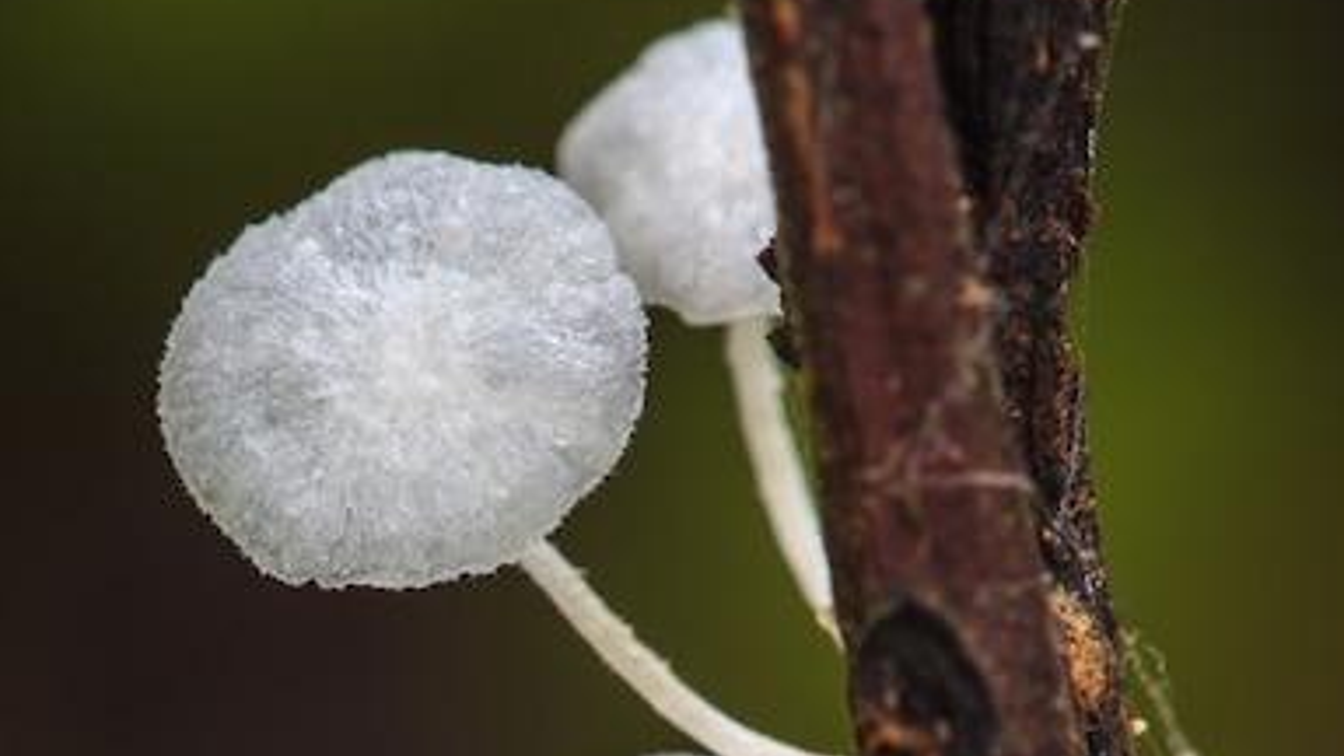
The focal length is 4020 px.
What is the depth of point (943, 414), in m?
0.050
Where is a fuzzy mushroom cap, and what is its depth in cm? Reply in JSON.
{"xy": [404, 372], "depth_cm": 6.0}
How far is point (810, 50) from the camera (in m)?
0.049
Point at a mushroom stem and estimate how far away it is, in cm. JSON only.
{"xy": [680, 694], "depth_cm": 6.6}
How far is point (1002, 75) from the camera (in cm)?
5.4
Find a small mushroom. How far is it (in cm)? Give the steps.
Position in the image: (705, 243)
Endpoints: (649, 47), (824, 628)
Apparent size = √((824 − 649)² + (628 − 47)²) = 607 px
Actual size ≈ 1.1 cm
Depth = focal length × actual size ÷ apparent size = 4020 × 1.1 ÷ 607 = 7.3 cm
